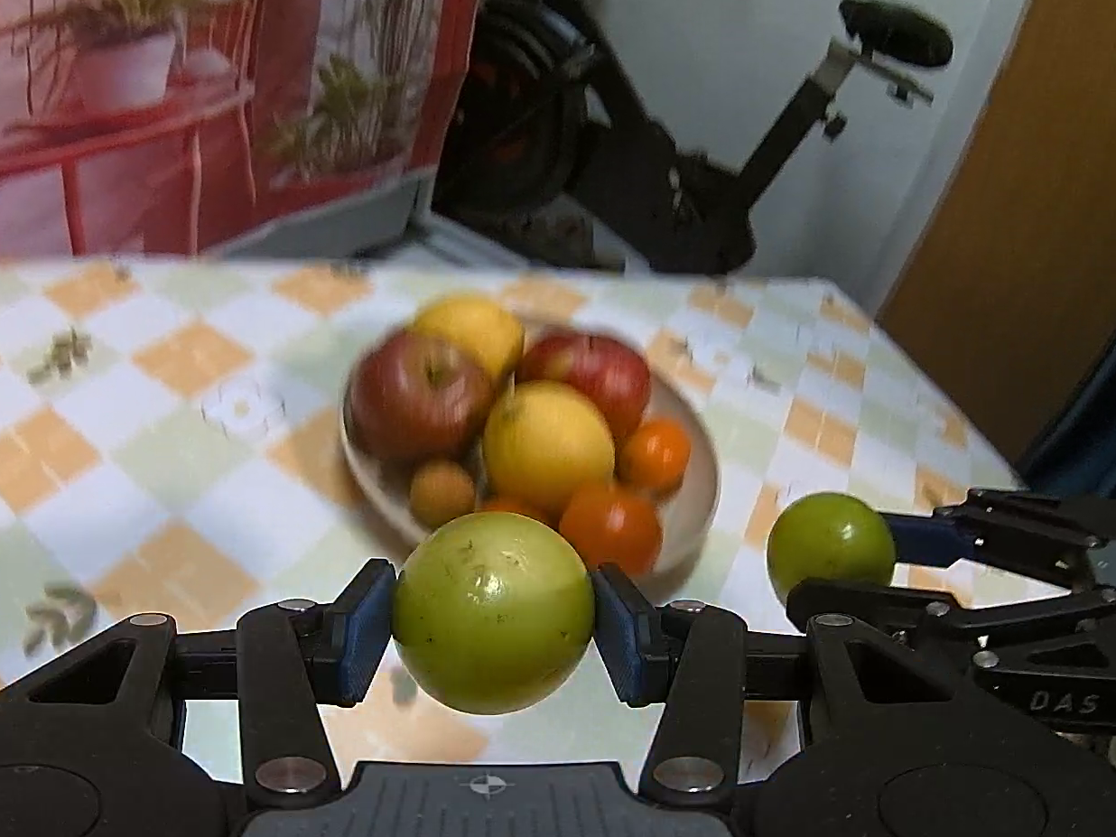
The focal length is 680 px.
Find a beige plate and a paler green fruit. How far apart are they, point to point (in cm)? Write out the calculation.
Beige plate: pixel (685, 516), depth: about 32.2 cm
Paler green fruit: pixel (495, 594), depth: about 13.1 cm
Difference in the image plane: about 9.7 cm
Depth difference = 32.2 - 13.1 = 19.1 cm
Straight-line distance = sqrt(difference in the image plane^2 + depth difference^2) = sqrt(9.7^2 + 19.1^2) = 21.4 cm
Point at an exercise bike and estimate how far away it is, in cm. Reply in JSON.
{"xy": [525, 142], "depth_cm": 130.4}
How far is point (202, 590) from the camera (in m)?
0.254
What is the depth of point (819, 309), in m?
0.580
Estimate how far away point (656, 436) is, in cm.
33.4
